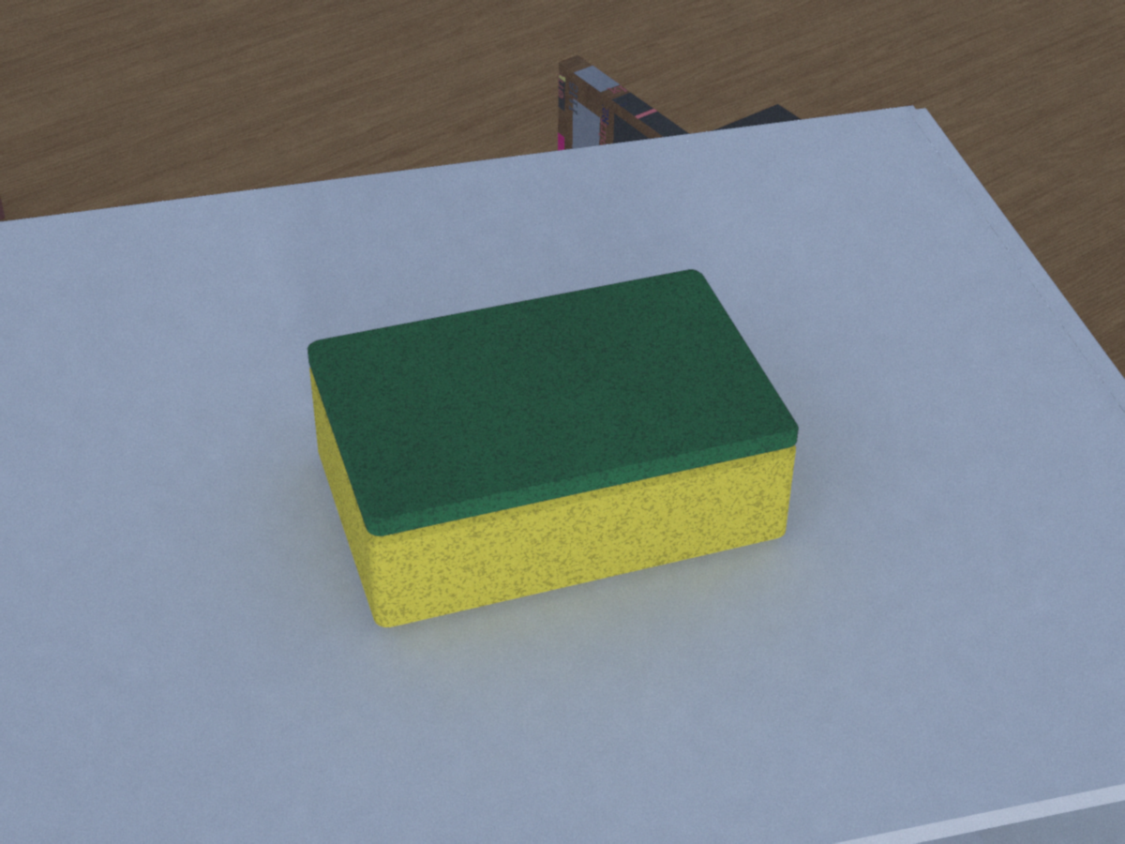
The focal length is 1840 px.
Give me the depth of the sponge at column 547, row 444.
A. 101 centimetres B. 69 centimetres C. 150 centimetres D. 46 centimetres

D. 46 centimetres

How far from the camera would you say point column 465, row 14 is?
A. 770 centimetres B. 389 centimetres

B. 389 centimetres

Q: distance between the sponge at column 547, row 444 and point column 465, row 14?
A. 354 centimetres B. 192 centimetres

A. 354 centimetres

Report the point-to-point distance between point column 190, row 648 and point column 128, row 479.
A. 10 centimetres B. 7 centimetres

B. 7 centimetres

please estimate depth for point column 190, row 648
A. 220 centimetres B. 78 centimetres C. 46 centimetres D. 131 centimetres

C. 46 centimetres

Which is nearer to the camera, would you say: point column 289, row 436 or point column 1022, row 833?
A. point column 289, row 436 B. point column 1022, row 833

A. point column 289, row 436

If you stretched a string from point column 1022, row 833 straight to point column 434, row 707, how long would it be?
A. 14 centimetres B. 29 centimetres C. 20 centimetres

B. 29 centimetres

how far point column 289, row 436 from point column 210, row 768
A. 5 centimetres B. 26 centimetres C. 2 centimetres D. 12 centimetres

D. 12 centimetres

